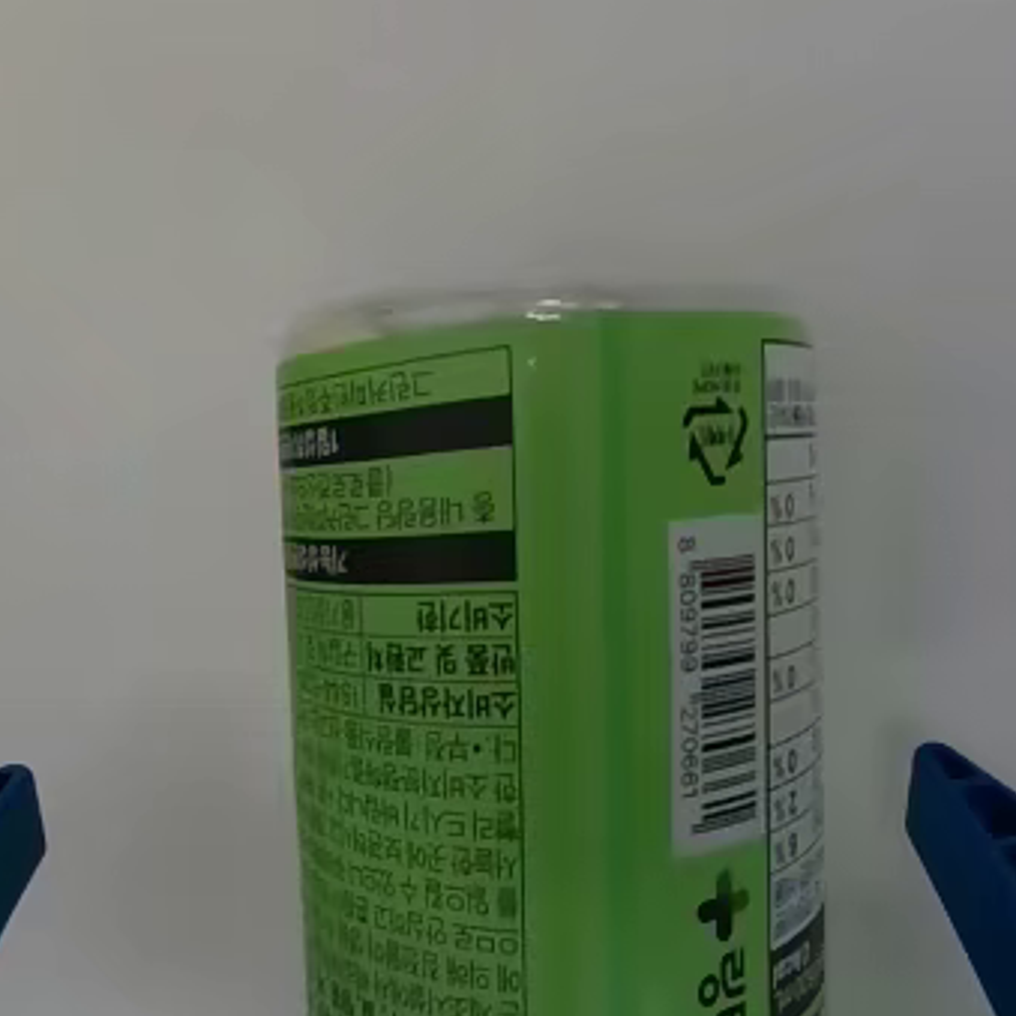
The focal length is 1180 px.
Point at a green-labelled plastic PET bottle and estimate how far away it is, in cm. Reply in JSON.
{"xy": [555, 840], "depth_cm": 11.5}
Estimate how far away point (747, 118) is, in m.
0.164
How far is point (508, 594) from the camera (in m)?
0.115
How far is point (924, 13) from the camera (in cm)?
15.4
